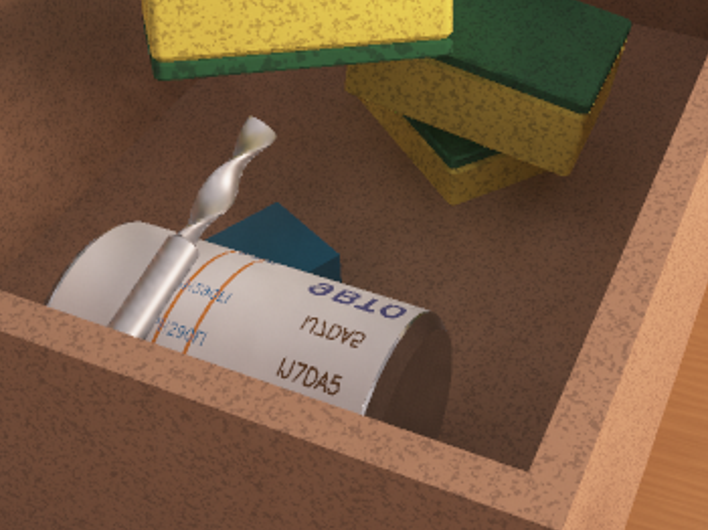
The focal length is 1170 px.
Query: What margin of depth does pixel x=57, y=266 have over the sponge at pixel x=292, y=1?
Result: 9 centimetres, approximately.
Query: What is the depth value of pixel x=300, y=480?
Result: 26 centimetres from the camera.
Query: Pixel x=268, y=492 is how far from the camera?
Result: Close to 27 centimetres.
